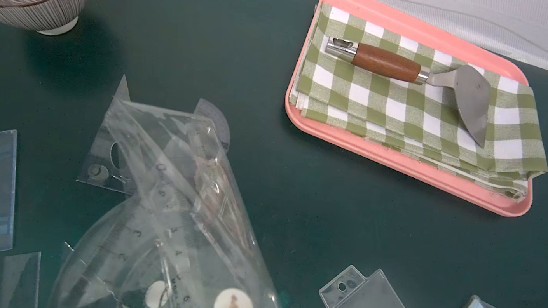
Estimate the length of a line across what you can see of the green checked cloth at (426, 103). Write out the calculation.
Actual span ≈ 30.3 cm
Endpoints: (305, 56), (543, 149)
Span in the image = √((543 - 305)² + (149 - 56)²) = 256 px
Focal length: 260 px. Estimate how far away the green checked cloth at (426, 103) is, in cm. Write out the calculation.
Distance = focal length · actual span / span in the image = 260 · 30.3 / 256 = 30.8 cm
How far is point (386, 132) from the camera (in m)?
0.309
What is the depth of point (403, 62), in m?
0.317
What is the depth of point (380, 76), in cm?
33.5
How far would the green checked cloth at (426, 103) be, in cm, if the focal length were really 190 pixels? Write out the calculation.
Distance = focal length · actual span / span in the image = 190 · 30.3 / 256 = 22.5 cm
